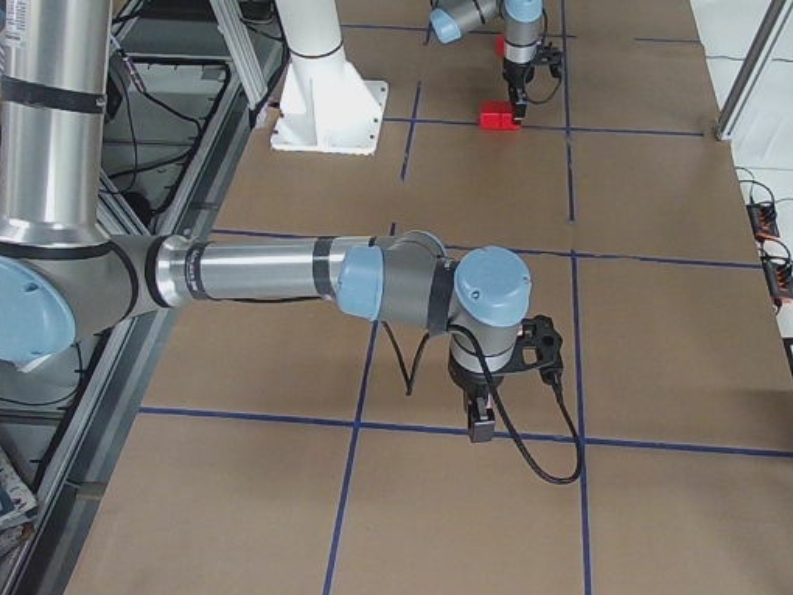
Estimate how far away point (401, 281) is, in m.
0.571
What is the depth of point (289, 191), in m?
1.344
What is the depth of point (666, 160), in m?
1.402
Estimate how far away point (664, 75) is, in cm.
159.2
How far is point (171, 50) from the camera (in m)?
3.046
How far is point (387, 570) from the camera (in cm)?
89.0
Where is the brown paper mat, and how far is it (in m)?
(333, 485), 0.965 m
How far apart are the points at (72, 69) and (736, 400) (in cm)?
109.9
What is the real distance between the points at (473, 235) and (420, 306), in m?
0.706
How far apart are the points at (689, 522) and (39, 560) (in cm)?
179.2
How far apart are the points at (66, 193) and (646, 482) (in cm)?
91.8
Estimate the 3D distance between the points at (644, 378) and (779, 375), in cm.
25.5
